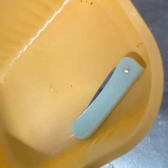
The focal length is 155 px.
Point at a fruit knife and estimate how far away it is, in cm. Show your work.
Location: (107, 98)
Endpoints: (76, 137), (136, 60)
Size in the image = sqrt((136 - 76)**2 + (137 - 60)**2) = 98 px
Physical size ~ 9.8 cm
Depth = focal length * physical size / size in the image = 155 * 9.8 / 98 = 15.5 cm
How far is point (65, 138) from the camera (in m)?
0.181
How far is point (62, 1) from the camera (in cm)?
18.6
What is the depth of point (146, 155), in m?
0.150
